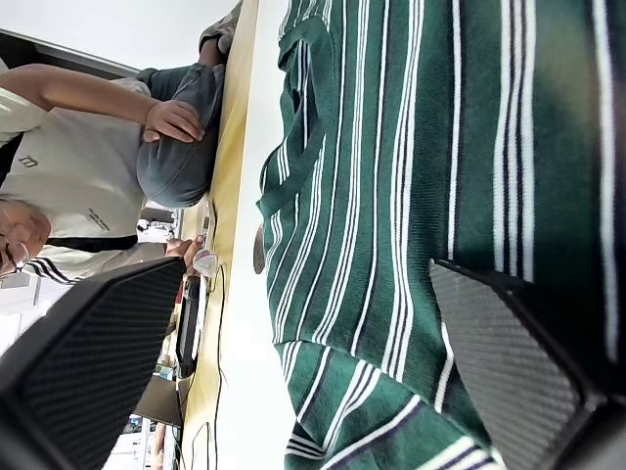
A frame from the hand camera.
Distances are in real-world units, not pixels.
Between the spot at (601, 278) and the spot at (273, 283), the distance is 17.9 centimetres.
The camera is separated from the spot at (601, 278) by 6.6 centimetres.
The distance from the camera to the spot at (574, 198) is 7.2 centimetres.
The spot at (273, 283) is at a depth of 21.7 centimetres.
Of the spot at (485, 72) and the spot at (297, 443), nearest the camera position is the spot at (485, 72).
The depth of the spot at (229, 167) is 52.5 centimetres.
Along the camera's viewing axis, the spot at (387, 270) is 11.8 centimetres out.
